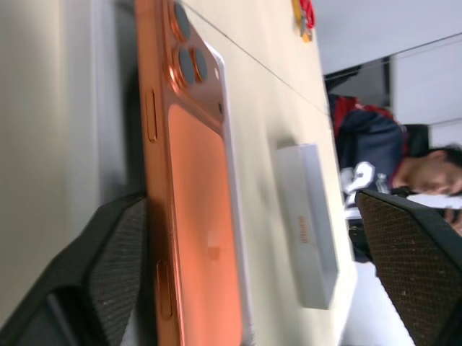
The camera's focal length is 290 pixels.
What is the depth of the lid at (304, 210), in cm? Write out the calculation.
Actual span ≈ 19.3 cm
Edges: (293, 146), (321, 308)
Apparent span = √((321 − 293)² + (308 − 146)²) = 164 px
Distance from the camera = focal length × actual span / apparent span = 290 × 19.3 / 164 = 34.1 cm
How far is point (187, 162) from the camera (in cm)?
11.3
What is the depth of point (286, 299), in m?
0.293
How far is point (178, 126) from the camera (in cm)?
11.1
